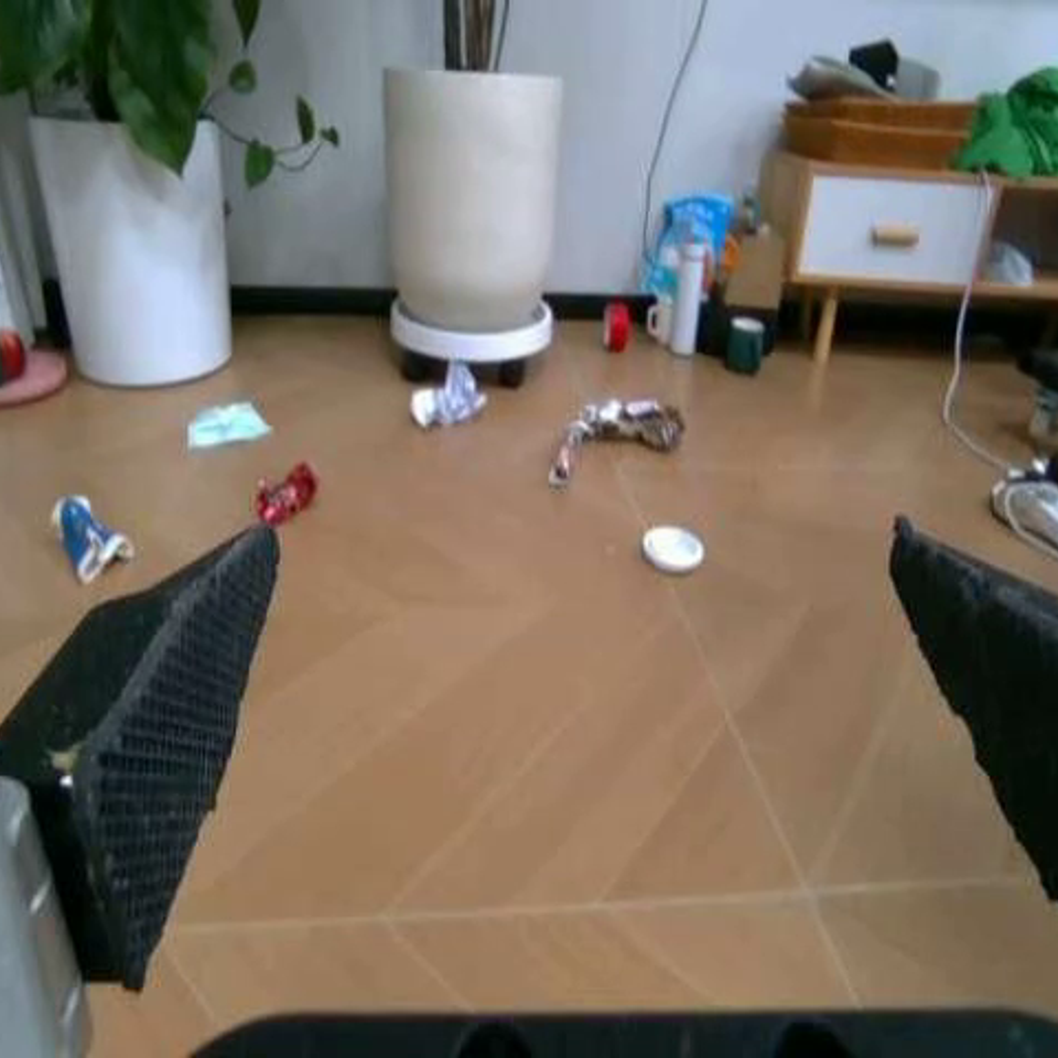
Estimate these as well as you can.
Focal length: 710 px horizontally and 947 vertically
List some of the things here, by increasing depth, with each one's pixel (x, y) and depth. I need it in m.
- crushed blue can: [89, 545], 1.012 m
- white round lid: [666, 547], 1.118 m
- crushed red can: [296, 490], 1.163 m
- light blue face mask: [214, 426], 1.385 m
- crumpled paper: [653, 424], 1.449 m
- white plant pot: [472, 157], 1.465 m
- white plant pot: [139, 245], 1.480 m
- crumpled paper: [459, 400], 1.484 m
- dark green cup: [746, 349], 1.803 m
- white bottle: [691, 270], 1.855 m

